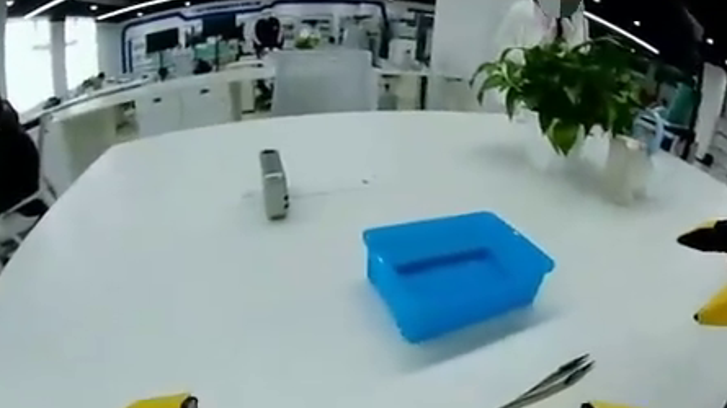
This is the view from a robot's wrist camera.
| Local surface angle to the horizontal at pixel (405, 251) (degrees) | 80 |
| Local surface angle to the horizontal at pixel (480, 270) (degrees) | 1 |
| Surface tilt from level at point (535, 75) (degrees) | 78 |
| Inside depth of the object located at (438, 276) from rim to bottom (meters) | 0.049 |
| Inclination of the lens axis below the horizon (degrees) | 27 |
